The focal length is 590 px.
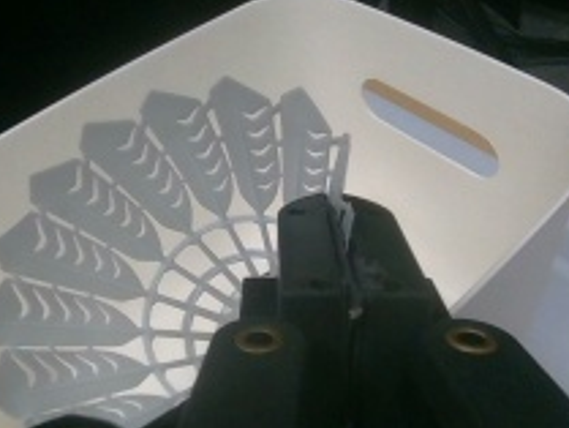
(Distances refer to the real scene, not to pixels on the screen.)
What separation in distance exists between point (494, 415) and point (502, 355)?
1.1 cm

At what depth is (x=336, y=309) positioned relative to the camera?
0.079 meters

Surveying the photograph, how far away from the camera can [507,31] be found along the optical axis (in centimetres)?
146.2

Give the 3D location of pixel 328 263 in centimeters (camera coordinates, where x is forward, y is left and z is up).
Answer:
(8.7, -0.6, -0.7)

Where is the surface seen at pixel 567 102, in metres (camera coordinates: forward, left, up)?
(0.213, -0.101, 0.040)

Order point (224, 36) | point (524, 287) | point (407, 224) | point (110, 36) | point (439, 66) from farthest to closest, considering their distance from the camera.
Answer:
point (110, 36) → point (407, 224) → point (224, 36) → point (439, 66) → point (524, 287)

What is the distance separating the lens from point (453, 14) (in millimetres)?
1455

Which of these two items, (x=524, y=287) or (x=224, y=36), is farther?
(x=224, y=36)

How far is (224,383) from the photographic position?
65 mm

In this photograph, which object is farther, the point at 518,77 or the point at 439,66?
the point at 439,66

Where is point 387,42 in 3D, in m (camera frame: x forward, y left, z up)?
(0.274, -0.048, 0.079)

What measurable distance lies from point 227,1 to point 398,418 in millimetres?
1336

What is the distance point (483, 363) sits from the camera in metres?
0.068

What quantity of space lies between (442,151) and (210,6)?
100.4 centimetres

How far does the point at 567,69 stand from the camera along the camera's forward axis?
1.460 meters

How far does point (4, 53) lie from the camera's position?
3.441 feet

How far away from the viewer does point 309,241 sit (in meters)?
0.094

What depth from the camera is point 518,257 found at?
180mm

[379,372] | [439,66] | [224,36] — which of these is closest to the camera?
[379,372]

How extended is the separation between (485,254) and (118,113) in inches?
7.43

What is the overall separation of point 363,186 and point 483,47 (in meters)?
1.222

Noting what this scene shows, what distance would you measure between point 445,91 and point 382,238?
0.185 metres
